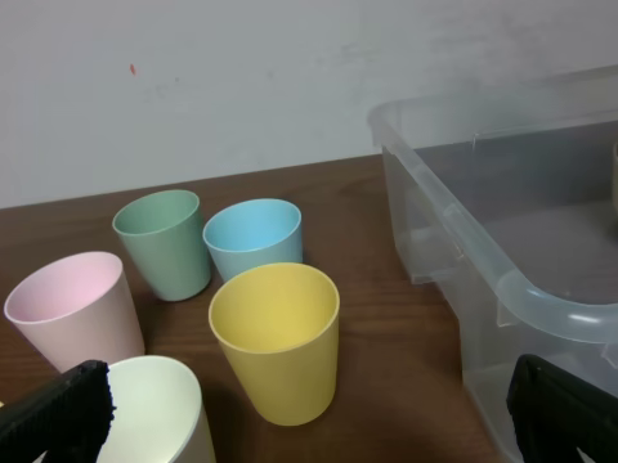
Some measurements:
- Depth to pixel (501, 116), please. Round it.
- It's about 37 cm away.
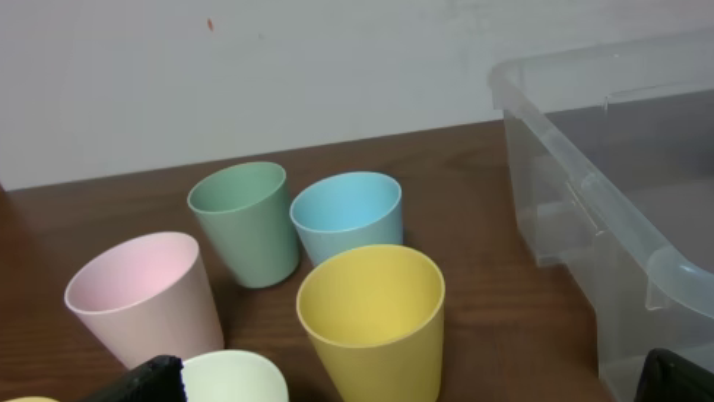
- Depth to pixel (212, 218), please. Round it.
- It's about 35 cm away.
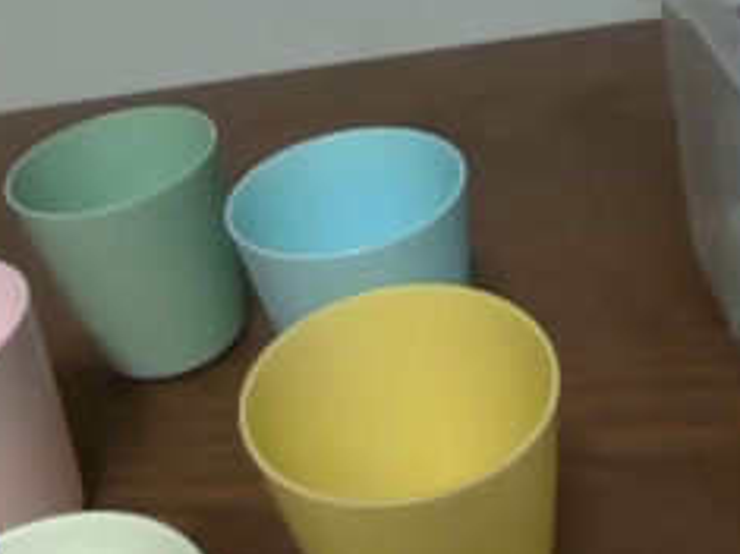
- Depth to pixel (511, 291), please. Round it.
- It's about 40 cm away.
